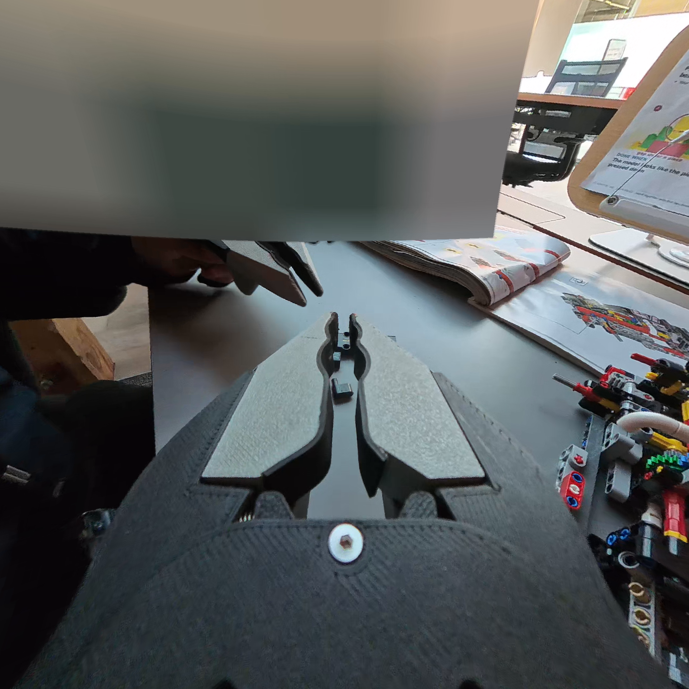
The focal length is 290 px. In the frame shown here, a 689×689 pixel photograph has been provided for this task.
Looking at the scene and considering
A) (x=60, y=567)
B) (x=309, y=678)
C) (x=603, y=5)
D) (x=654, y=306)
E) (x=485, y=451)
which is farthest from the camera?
(x=603, y=5)

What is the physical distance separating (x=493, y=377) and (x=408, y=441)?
20.0 cm

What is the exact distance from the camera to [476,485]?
0.064 meters

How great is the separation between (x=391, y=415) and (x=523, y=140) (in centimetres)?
293.0

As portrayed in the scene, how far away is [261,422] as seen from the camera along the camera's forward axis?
0.077 meters

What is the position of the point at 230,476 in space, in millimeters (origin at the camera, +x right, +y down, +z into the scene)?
(-25, 29, 64)

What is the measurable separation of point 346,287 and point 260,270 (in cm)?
13.8

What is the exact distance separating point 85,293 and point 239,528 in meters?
0.376

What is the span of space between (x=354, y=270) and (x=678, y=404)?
0.303m

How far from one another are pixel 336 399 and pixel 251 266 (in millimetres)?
115

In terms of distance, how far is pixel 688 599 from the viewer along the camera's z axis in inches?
4.03

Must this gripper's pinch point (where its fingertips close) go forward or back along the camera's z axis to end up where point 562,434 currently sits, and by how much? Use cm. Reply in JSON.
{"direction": "forward", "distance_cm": 5.1}

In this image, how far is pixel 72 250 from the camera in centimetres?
27.4

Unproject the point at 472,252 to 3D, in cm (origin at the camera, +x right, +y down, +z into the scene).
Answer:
(15.8, -11.3, 35.6)

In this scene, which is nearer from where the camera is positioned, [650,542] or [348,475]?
[650,542]

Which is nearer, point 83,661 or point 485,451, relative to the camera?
point 83,661

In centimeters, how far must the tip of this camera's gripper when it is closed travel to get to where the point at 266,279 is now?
8.7

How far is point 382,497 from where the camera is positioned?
0.545 ft

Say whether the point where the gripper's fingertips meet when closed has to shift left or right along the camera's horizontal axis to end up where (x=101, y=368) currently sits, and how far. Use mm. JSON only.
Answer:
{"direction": "left", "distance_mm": 840}

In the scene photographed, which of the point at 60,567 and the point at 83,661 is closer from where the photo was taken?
the point at 83,661

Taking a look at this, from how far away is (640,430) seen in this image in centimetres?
17.7

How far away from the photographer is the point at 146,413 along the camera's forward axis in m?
0.327

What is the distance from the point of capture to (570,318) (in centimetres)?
29.6

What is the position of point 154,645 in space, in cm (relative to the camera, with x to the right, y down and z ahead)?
(-2.6, 4.1, 3.9)

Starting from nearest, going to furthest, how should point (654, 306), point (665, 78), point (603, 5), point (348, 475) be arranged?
point (348, 475) < point (654, 306) < point (665, 78) < point (603, 5)

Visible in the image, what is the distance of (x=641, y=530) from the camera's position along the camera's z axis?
11.8cm

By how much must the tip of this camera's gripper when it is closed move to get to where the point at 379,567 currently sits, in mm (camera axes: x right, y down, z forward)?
(6, 50, -106)
